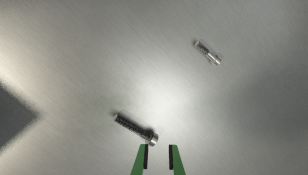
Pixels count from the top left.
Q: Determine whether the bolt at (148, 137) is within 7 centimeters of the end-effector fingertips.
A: yep
